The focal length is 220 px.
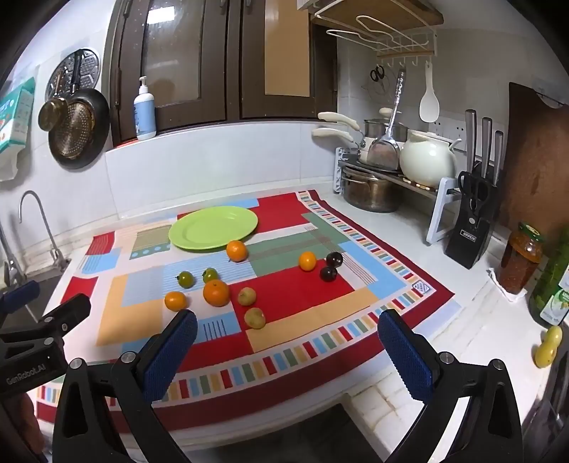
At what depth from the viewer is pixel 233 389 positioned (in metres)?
0.197

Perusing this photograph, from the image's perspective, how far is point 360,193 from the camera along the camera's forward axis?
0.603m

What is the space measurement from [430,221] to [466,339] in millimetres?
439

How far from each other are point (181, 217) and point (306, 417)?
0.547m

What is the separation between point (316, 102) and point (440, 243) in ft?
1.933

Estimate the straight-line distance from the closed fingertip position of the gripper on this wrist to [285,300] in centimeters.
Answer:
19.5

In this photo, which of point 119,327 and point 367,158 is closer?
point 119,327

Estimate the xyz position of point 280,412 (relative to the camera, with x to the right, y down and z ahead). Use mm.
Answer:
(-8, 170, 176)

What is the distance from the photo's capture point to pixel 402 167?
473mm

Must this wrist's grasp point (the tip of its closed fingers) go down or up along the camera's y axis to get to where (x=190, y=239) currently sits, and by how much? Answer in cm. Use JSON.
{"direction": "up", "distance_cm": 5.0}

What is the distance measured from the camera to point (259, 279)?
35.9 cm

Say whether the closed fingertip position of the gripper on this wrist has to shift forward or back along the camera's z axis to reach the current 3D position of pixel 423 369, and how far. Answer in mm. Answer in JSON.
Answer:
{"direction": "back", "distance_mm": 70}

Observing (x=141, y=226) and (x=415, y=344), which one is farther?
(x=141, y=226)

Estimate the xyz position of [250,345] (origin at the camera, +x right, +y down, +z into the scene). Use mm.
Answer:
(-46, 124, 251)

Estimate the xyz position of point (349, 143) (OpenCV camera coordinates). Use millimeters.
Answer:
(215, -356, 689)

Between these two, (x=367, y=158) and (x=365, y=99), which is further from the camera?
(x=365, y=99)

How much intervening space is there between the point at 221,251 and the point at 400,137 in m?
0.557

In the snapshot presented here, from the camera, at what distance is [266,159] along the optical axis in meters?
0.611

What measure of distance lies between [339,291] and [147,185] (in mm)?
549

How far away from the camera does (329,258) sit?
1.247ft

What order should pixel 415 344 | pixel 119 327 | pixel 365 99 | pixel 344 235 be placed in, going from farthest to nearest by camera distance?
pixel 365 99, pixel 344 235, pixel 119 327, pixel 415 344

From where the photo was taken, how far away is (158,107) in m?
0.455

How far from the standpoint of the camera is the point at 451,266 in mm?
376

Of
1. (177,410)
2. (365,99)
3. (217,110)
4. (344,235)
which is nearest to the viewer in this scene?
(177,410)

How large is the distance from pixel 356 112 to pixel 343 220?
0.412 meters

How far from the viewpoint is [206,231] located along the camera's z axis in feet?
1.623

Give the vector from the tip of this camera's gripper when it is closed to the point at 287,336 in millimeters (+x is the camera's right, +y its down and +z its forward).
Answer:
(-2, 79, 135)
